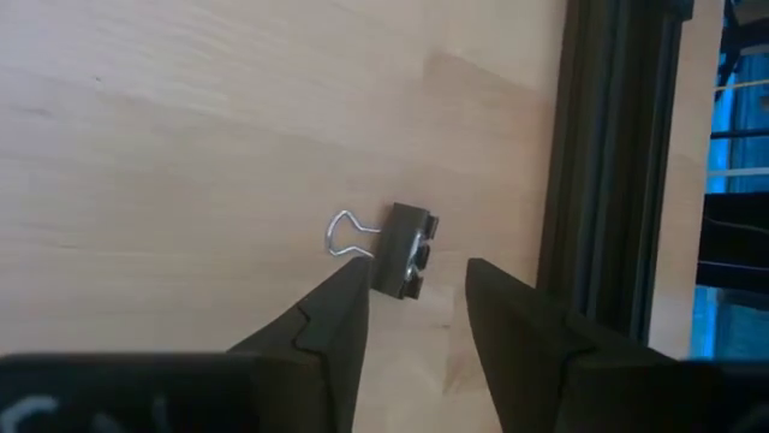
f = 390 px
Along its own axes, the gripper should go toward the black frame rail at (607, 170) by 9.9 centimetres right and 1.0 centimetres up.
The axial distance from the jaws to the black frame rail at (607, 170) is 9.0 centimetres.
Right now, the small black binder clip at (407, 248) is 3.0 centimetres from the gripper tips.
